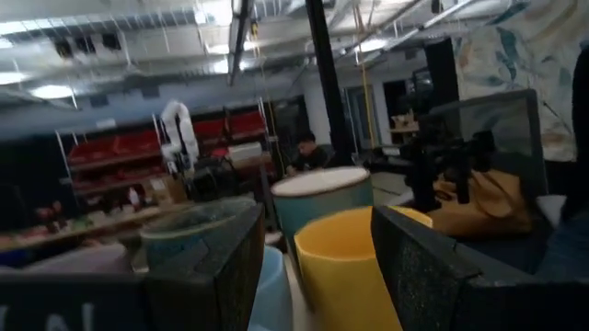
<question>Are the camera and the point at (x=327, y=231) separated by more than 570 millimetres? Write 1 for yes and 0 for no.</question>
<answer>0</answer>
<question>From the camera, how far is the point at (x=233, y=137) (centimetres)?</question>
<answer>Roughly 469.4 centimetres.</answer>
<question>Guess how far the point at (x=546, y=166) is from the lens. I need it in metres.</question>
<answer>Estimated at 1.195 metres.</answer>
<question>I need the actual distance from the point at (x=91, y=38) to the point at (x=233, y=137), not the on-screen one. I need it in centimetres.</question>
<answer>It's about 232.0 centimetres.</answer>
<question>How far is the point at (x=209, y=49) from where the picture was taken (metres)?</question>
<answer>Around 4.447 metres.</answer>
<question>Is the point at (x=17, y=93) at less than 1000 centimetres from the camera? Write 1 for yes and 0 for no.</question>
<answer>1</answer>
